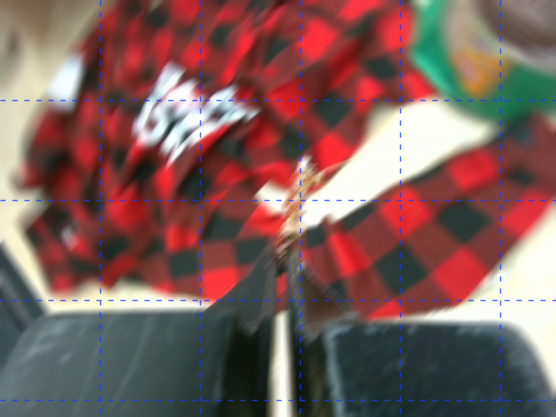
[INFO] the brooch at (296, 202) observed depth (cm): 13
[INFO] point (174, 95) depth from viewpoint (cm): 36
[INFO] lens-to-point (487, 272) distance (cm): 28
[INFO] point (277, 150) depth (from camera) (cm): 38
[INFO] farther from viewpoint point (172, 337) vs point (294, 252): point (294, 252)
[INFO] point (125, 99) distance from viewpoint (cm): 49
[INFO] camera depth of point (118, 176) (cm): 38
